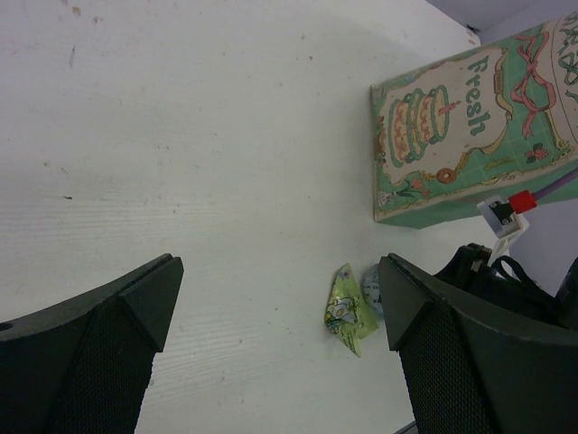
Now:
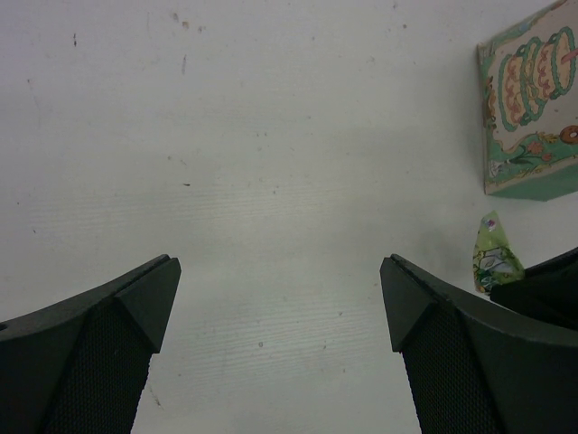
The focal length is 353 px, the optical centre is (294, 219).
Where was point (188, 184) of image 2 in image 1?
[69, 198]
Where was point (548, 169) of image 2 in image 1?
[426, 203]
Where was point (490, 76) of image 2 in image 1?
[382, 115]
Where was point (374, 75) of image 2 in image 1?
[281, 100]
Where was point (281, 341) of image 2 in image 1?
[175, 376]
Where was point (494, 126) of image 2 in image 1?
[384, 160]
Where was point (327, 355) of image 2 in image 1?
[225, 387]
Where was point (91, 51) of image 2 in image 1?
out of view
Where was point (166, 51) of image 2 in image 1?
[48, 36]
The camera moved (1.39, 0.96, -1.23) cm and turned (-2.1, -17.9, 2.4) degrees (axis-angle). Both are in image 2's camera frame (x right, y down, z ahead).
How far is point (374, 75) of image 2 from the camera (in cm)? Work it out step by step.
In image 1: (281, 100)
Lens distortion: small
Corrected for the turn = (281, 100) rotated by (2.1, 17.9, -2.4) degrees = (389, 79)
Parallax in x = 389 - 374 = 15 px
Pixels from centre = 389 - 294 = 95 px
Depth = (focal length * move right - pixels from centre * move ahead) / parallax = (353 * 1.39 - 95 * (-1.23)) / 15 = (490.67 - (-116.85)) / 15 = 607.52 / 15 = 40.5 cm
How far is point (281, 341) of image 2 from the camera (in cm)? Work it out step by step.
In image 1: (175, 376)
Lens distortion: small
Corrected for the turn = (175, 376) rotated by (2.1, 17.9, -2.4) degrees = (296, 356)
Parallax in x = 296 - 281 = 15 px
Pixels from centre = 296 - 294 = 2 px
Depth = (focal length * move right - pixels from centre * move ahead) / parallax = (353 * 1.39 - 2 * (-1.23)) / 15 = (490.67 - (-2.46)) / 15 = 493.13 / 15 = 32.9 cm
